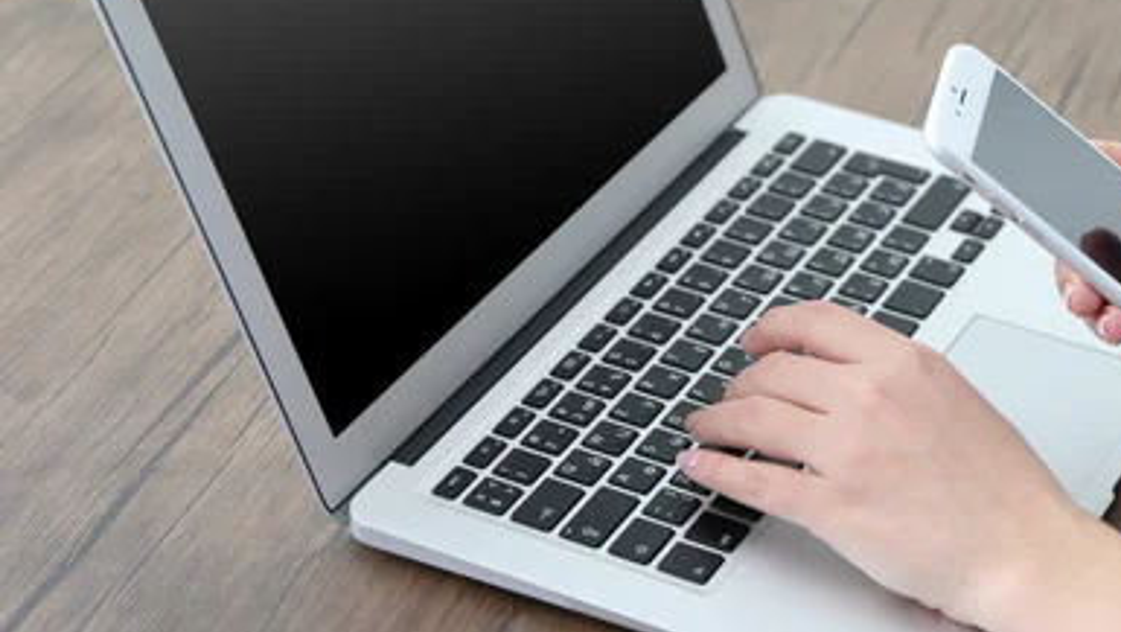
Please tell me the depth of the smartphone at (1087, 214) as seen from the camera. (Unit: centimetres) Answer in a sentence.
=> The distance from the camera to the smartphone at (1087, 214) is 111.8 cm.
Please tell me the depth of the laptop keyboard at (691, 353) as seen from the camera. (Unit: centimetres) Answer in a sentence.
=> The distance from the camera to the laptop keyboard at (691, 353) is 118.0 cm.
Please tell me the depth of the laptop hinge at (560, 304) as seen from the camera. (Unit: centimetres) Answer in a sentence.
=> The distance from the camera to the laptop hinge at (560, 304) is 120.7 cm.
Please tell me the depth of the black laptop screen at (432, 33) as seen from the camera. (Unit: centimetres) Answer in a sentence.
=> The distance from the camera to the black laptop screen at (432, 33) is 116.9 cm.
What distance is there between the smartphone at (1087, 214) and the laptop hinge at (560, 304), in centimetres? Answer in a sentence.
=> The distance separating the smartphone at (1087, 214) and the laptop hinge at (560, 304) is roughly 21.1 cm.
